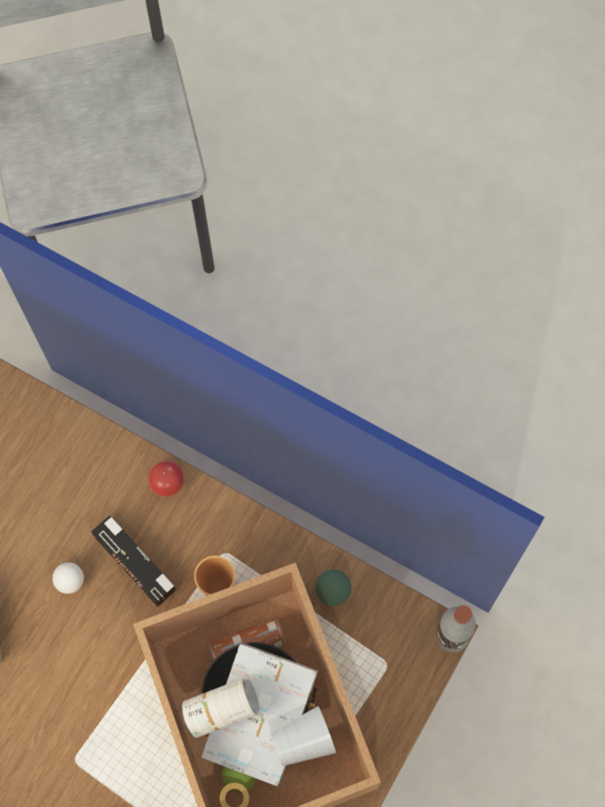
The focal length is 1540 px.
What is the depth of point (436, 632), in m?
2.80
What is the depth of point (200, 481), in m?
2.92
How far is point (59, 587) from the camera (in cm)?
281.8
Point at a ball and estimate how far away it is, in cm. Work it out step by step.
Pixel: (333, 587)
Edge pixels: (333, 569), (333, 605)
Apparent span = 605 - 569 = 36 px
Real span ≈ 6.5 cm
Distance = focal length · real span / apparent span = 1540 · 6.5 / 36 = 278.1 cm
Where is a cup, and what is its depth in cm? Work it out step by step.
Pixel: (303, 738)
Edge pixels: (275, 748), (327, 729)
Apparent span = √((327 - 275)² + (748 - 729)²) = 55 px
Real span ≈ 9.3 cm
Distance = focal length · real span / apparent span = 1540 · 9.3 / 55 = 260.4 cm
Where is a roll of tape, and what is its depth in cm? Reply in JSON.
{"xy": [237, 787], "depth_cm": 266.9}
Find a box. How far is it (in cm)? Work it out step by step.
Pixel: (133, 561)
Edge pixels: (100, 524), (166, 597)
Apparent span = √((166 - 100)² + (597 - 524)²) = 98 px
Real span ≈ 18.6 cm
Distance = focal length · real span / apparent span = 1540 · 18.6 / 98 = 292.3 cm
